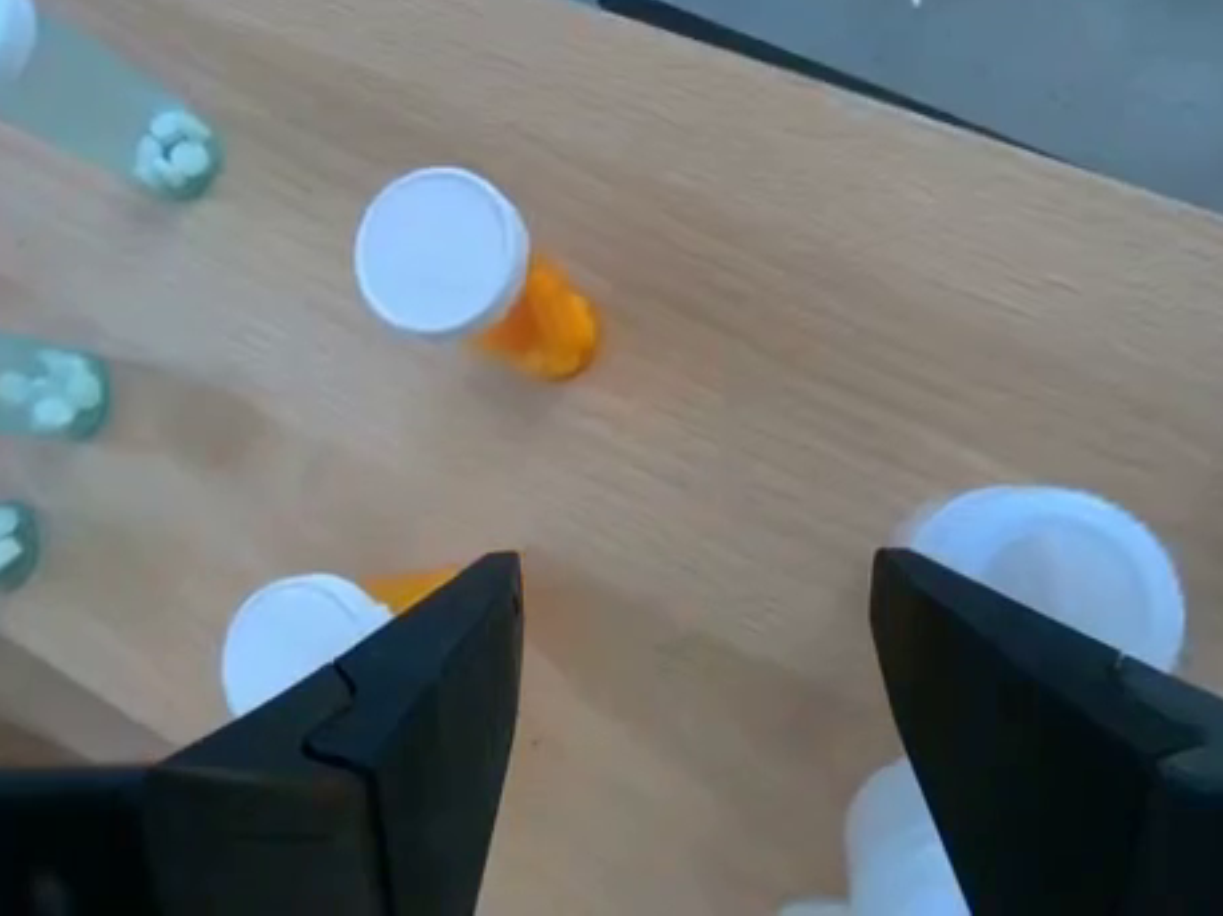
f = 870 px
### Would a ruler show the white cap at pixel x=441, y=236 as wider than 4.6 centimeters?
Nope.

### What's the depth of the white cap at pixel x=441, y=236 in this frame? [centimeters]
13.0 centimeters.

